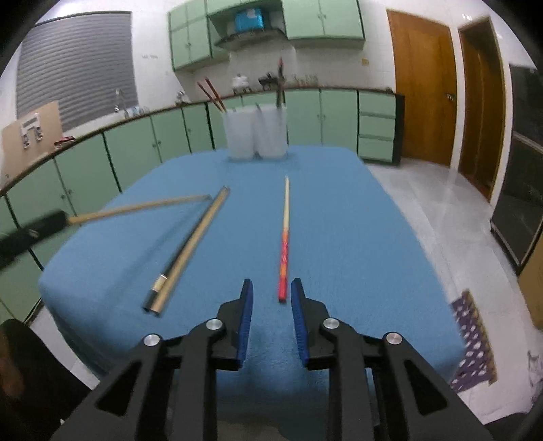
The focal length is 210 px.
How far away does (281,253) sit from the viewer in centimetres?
20.0

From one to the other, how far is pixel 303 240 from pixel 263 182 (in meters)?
0.169

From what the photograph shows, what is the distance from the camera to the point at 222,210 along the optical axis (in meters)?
0.282

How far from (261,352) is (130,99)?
2.588 meters

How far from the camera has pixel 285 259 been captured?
0.190 m

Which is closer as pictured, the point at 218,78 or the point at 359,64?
the point at 359,64

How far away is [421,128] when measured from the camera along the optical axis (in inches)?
72.96

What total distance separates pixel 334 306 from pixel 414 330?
0.224 ft

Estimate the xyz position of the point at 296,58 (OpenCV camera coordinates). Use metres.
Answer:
(0.299, -2.102, 1.874)

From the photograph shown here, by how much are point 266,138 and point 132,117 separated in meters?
1.540

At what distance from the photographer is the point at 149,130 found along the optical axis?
1.419 meters

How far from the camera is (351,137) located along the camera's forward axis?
182.3cm

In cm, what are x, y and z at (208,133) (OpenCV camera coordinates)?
(-76.0, -118.1, 224.1)

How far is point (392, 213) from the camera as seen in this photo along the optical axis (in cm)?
24.2

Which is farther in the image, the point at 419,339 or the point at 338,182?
the point at 338,182

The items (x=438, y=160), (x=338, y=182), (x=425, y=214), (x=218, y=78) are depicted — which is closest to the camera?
(x=338, y=182)

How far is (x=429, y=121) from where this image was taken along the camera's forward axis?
5.750ft

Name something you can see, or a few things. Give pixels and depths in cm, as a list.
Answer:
- red-and-cream chopstick (284, 244): 20.7 cm
